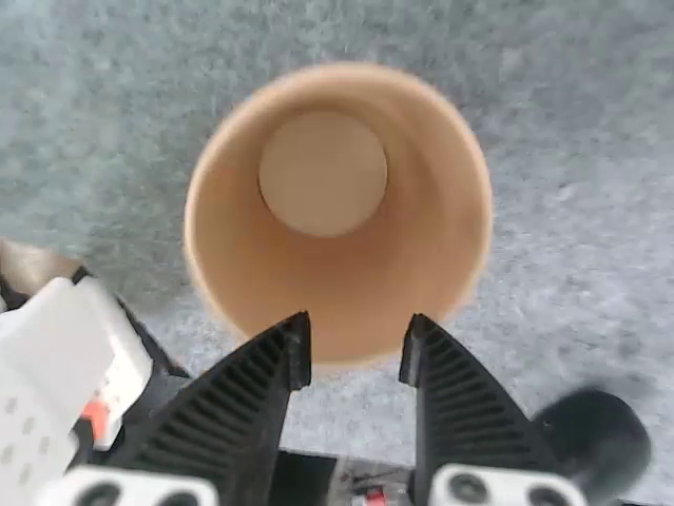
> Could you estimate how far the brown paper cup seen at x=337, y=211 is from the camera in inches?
Depth: 8 inches.
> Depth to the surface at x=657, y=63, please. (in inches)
The camera is 7 inches from the surface at x=657, y=63.
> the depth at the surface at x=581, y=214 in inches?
Roughly 8 inches from the viewpoint.
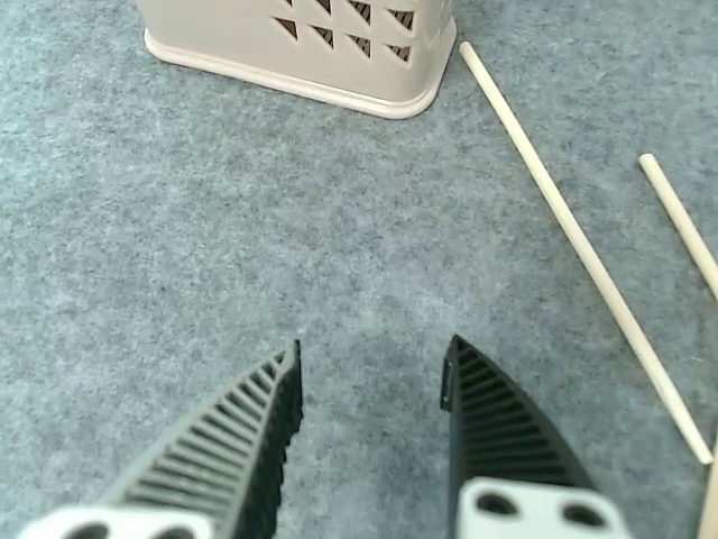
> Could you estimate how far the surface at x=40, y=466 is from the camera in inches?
Depth: 7 inches.
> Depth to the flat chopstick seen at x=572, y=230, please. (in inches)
The camera is 8 inches from the flat chopstick seen at x=572, y=230.
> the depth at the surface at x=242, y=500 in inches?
Roughly 3 inches from the viewpoint.
